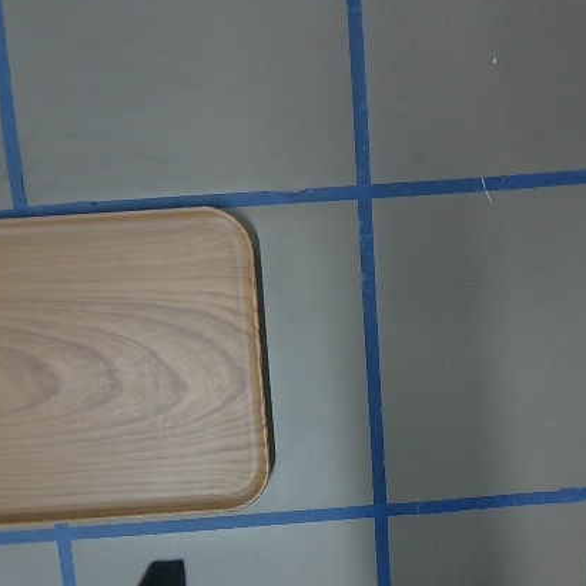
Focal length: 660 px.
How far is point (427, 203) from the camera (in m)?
0.48
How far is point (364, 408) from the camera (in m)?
0.50
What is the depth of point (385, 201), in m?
0.48
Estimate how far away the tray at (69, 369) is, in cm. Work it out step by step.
Physical size ~ 22.5 cm
Opposite edges: (54, 217), (73, 518)
Size in pixels = sqrt((73 - 54)**2 + (518 - 217)**2) = 302 px
Distance = focal length * physical size / size in pixels = 660 * 22.5 / 302 = 49.2 cm
